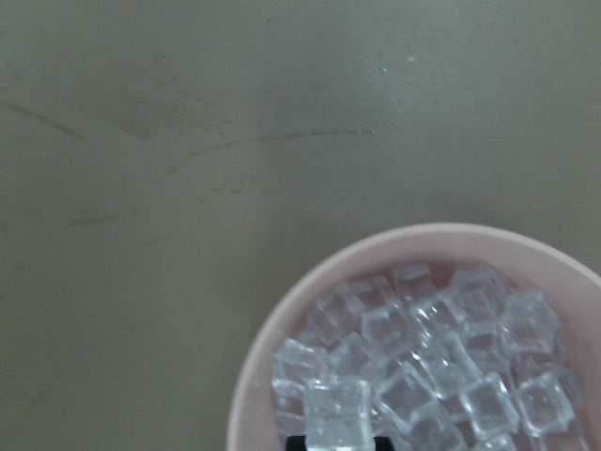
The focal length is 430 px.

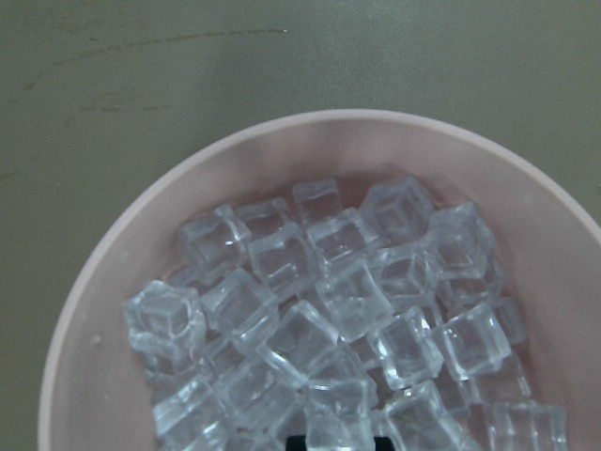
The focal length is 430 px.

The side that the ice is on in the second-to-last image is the right.
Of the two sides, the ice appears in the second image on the right.
